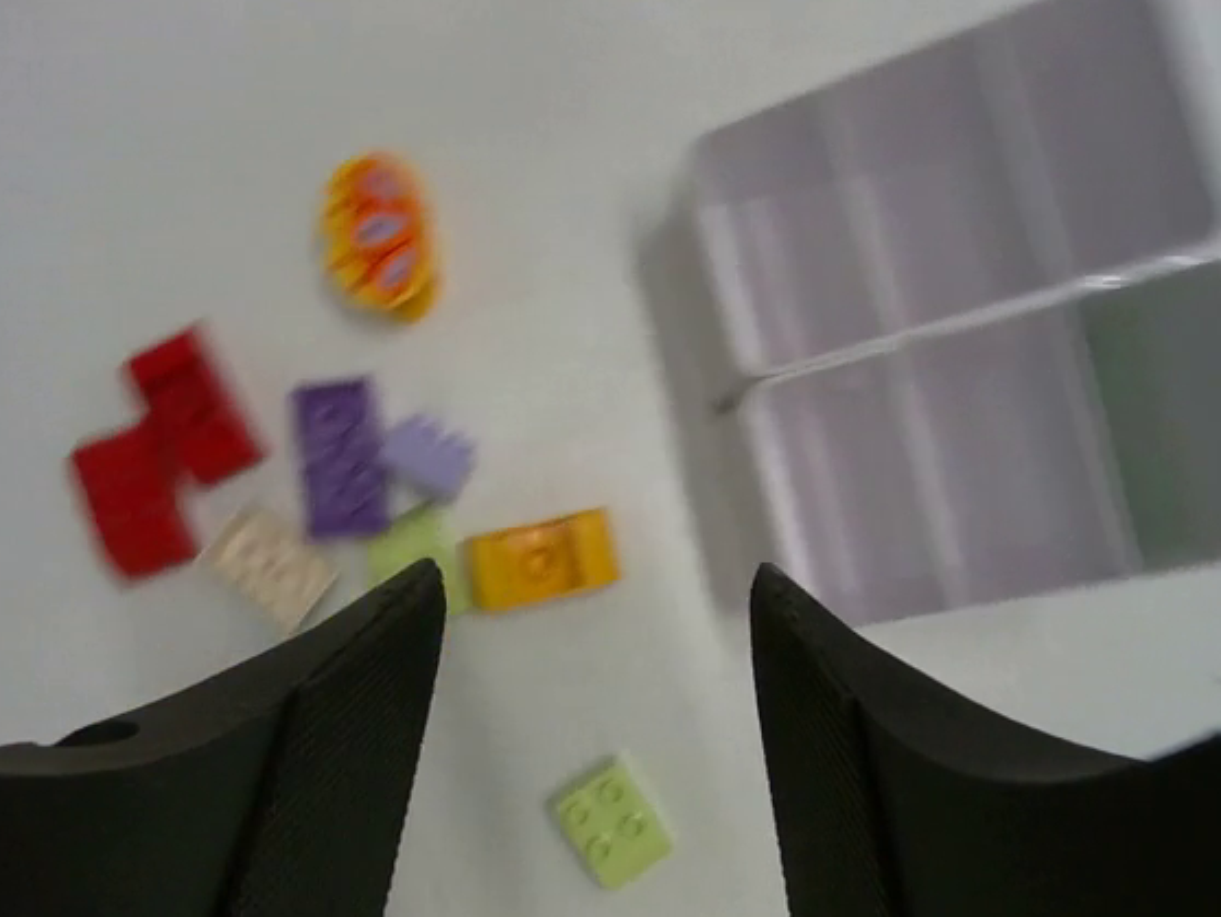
To end up at the yellow lego at (559, 556), should the purple brick at (335, 414) be nudged left or right? -> Right
If you use the glossy square green lego at (609, 819) as a reference, is the purple brick at (335, 414) on the left or the right in the photo? -> Left
Image-space vertical direction of the glossy square green lego at (609, 819) relative to the yellow lego at (559, 556): up or down? -> Down
Which way in the image, up or down, should the robot move the purple brick at (335, 414) to put it at the glossy square green lego at (609, 819)? -> Down
Is the yellow lego at (559, 556) wider than a width of 60 millimeters? Return a boolean. -> False
Is the width of the glossy square green lego at (609, 819) greater than 60 millimeters? Return a boolean. -> False
Does the purple brick at (335, 414) have a width larger than 10 millimeters? Return a boolean. -> True
